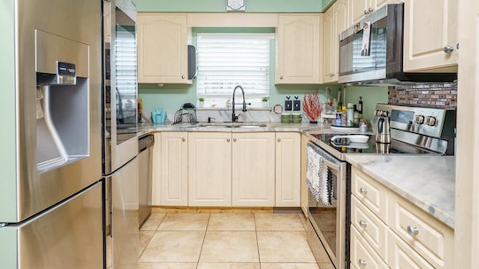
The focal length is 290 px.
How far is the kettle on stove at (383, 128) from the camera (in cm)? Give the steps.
Opposite edges: (384, 115), (383, 143)
Physical span ≈ 18.6 cm
Apparent span = sqrt((384 - 383)^2 + (143 - 115)^2) = 28 px
Distance = focal length * physical span / apparent span = 290 * 18.6 / 28 = 192.6 cm
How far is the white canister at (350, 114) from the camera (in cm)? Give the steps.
Opposite edges: (350, 103), (350, 126)
Physical span ≈ 23.3 cm
Apparent span = 126 - 103 = 23 px
Distance = focal length * physical span / apparent span = 290 * 23.3 / 23 = 293.8 cm
